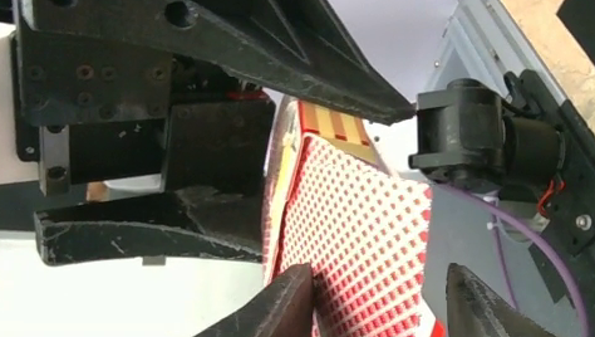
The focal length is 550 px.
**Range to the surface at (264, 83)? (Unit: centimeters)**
Roughly 18.6 centimeters from the viewpoint.

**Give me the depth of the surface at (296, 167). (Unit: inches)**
Looks like 6.6 inches.

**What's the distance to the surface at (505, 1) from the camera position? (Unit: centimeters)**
About 61.6 centimeters.

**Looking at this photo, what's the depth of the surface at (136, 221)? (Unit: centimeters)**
Roughly 22.5 centimeters.

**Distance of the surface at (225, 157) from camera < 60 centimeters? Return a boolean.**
True

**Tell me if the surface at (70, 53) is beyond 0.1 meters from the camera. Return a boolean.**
True

